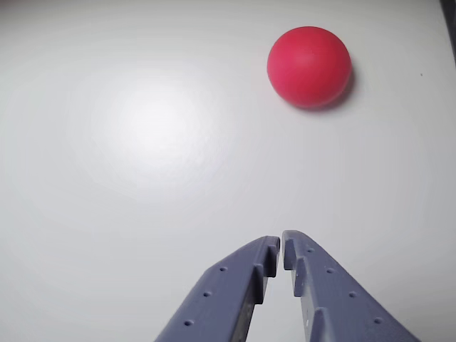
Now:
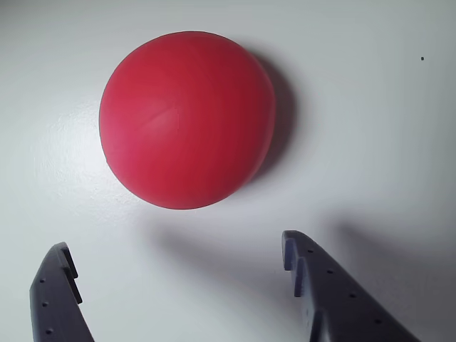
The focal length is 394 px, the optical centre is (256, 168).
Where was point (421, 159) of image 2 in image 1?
[416, 128]
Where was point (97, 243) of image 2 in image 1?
[237, 131]
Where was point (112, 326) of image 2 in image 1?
[227, 184]
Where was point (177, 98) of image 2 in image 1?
[324, 56]
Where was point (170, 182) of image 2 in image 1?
[311, 90]
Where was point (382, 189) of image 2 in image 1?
[395, 137]
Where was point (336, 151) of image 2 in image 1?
[375, 113]
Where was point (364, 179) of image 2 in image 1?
[386, 130]
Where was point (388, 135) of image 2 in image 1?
[401, 112]
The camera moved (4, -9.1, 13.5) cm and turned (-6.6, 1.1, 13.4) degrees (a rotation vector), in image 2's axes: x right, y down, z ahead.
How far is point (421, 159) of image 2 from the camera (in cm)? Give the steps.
In image 1: (416, 128)
Lens distortion: too large to triangulate
Estimated depth ≈ 15.4 cm
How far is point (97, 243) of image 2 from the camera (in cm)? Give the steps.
In image 1: (237, 131)
Lens distortion: too large to triangulate
Estimated depth ≈ 15.8 cm
